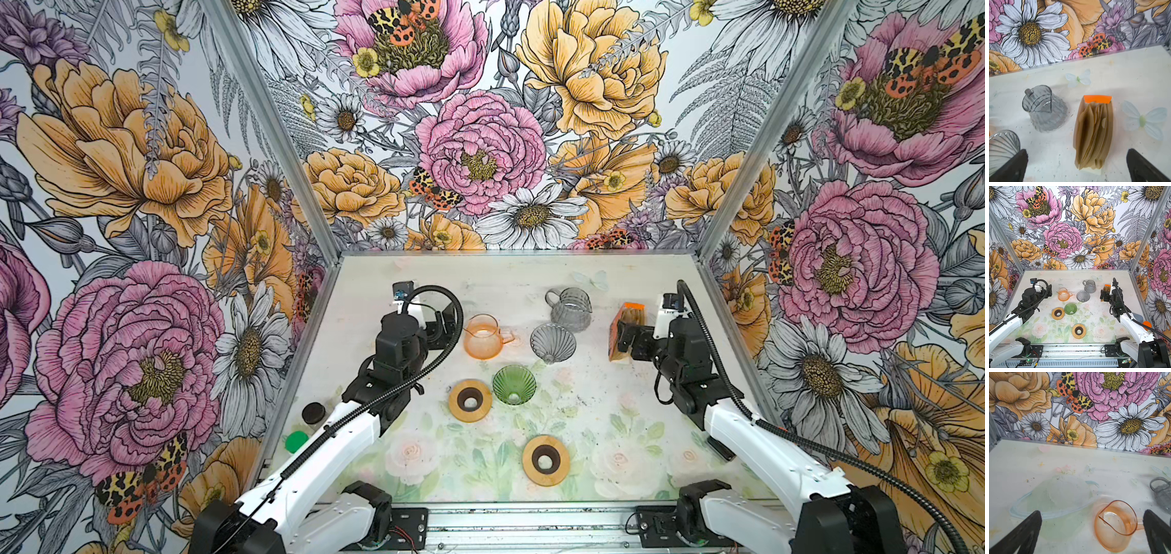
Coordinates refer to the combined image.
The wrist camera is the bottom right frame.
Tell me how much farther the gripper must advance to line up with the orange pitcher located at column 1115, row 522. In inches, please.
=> 5.5 inches.
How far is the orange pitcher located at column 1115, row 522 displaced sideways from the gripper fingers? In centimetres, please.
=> Right: 7.1 centimetres.
